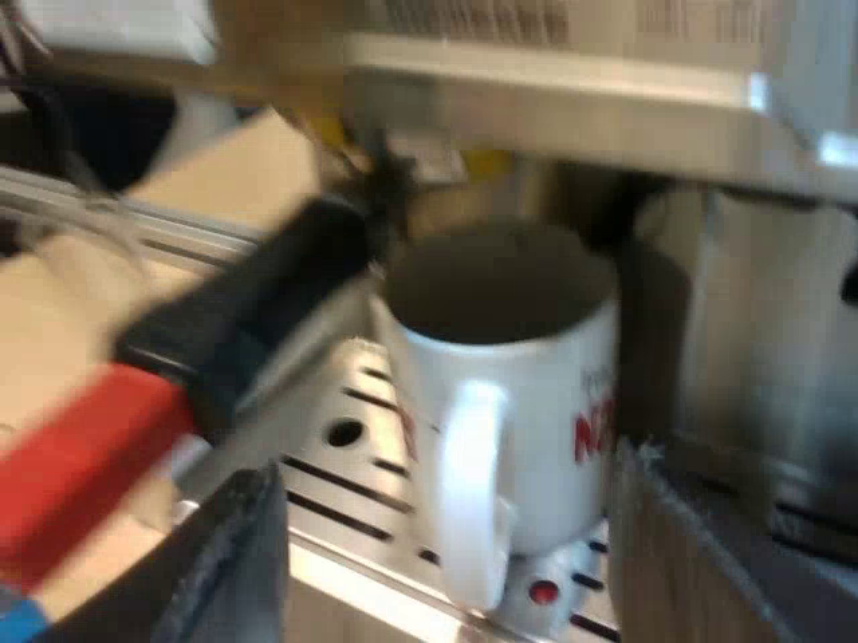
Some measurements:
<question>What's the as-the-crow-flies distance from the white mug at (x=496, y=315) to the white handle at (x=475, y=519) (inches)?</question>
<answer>Around 3.8 inches, point to point.</answer>
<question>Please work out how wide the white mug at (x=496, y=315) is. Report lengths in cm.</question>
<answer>I'd put it at 7.8 centimetres.</answer>
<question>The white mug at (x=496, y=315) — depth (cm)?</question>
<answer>31.3 centimetres from the camera.</answer>
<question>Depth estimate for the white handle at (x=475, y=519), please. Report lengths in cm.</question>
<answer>Close to 24.1 centimetres.</answer>
